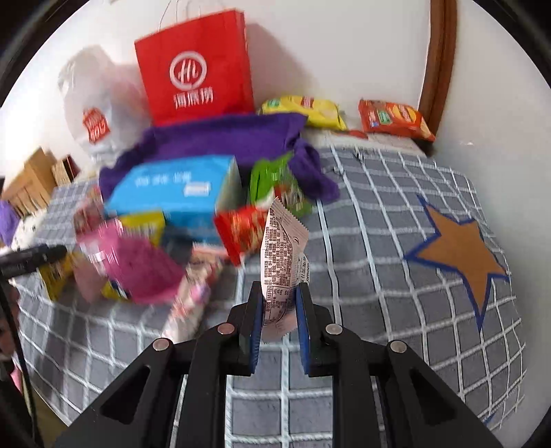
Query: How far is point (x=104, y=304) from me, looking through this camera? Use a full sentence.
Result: From the lens, point (x=104, y=304) is about 16.0 cm away.
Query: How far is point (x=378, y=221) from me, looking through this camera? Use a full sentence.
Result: From the lens, point (x=378, y=221) is about 22.8 cm away.
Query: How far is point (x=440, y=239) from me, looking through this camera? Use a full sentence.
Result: From the lens, point (x=440, y=239) is about 20.6 cm away.
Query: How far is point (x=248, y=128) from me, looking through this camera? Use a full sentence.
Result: From the lens, point (x=248, y=128) is about 38.5 cm away.
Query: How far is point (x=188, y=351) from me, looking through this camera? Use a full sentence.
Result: From the lens, point (x=188, y=351) is about 6.7 cm away.
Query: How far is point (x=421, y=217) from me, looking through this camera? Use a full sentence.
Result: From the lens, point (x=421, y=217) is about 23.1 cm away.
